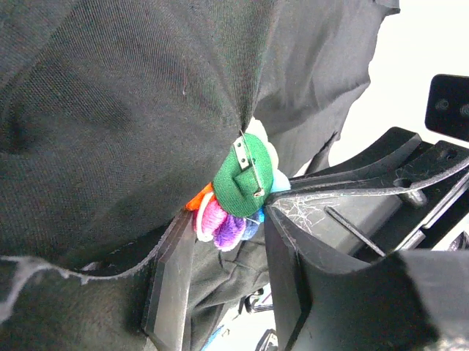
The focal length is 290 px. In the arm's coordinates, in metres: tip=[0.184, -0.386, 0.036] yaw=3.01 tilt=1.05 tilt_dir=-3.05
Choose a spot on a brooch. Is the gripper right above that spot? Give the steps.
Brooch: at (242, 183)
Spot straight below the gripper: (228, 212)
Offset right in the picture ≈ 0.003 m
Offset up in the picture ≈ 0.020 m
Picture right, in the arm's axes = (cos(yaw), sin(yaw)) = (cos(3.01), sin(3.01)) = (-0.991, 0.131)
Picture up, in the arm's axes = (-sin(yaw), cos(yaw)) = (-0.131, -0.991)
Move = offset right × picture right + offset up × picture up = 0.003 × (-0.991, 0.131) + 0.020 × (-0.131, -0.991) = (-0.006, -0.019) m
Target = tip + move = (0.184, -0.386) + (-0.006, -0.019) = (0.178, -0.405) m
Length of the move = √((-0.006)² + (-0.019)²) = 0.01992 m
Lined up (within 0.02 m)? 0.01992 < 0.02, so yes
